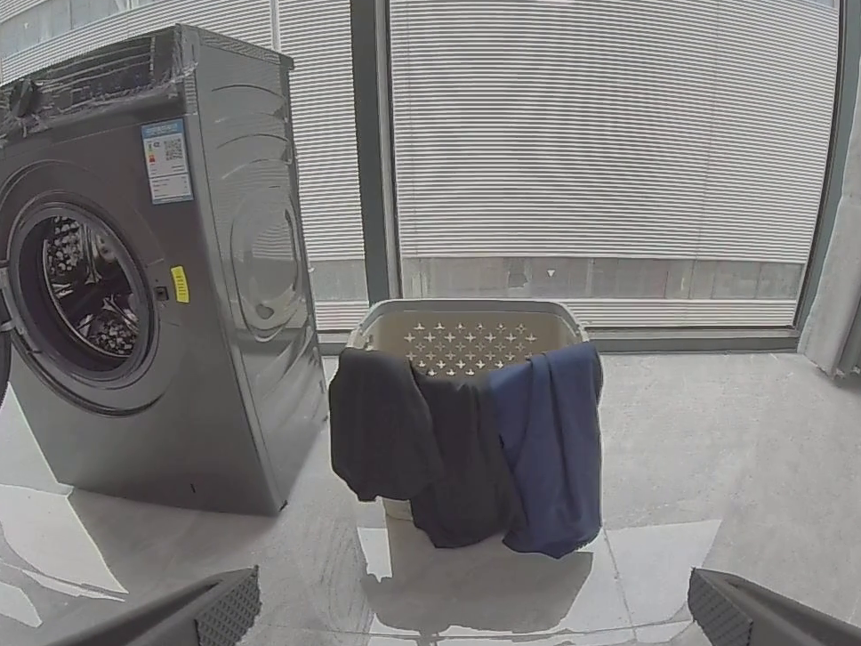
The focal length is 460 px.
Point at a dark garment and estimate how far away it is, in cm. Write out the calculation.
Location: (410, 435)
Endpoints: (331, 425), (512, 479)
Apparent size = √((512 - 331)² + (479 - 425)²) = 189 px
True size ≈ 29.1 cm
Depth = focal length · true size / apparent size = 460 · 29.1 / 189 = 70.8 cm
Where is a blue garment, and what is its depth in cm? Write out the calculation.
Location: (546, 397)
Endpoints: (505, 456), (600, 447)
Apparent size = √((600 - 505)² + (456 - 447)²) = 95 px
True size ≈ 14.4 cm
Depth = focal length · true size / apparent size = 460 · 14.4 / 95 = 69.7 cm
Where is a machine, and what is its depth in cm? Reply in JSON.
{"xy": [137, 165], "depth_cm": 53.6}
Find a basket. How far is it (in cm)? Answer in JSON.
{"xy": [457, 340], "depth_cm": 92.2}
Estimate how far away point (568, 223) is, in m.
1.360
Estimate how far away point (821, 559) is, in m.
0.674
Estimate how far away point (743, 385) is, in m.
1.254
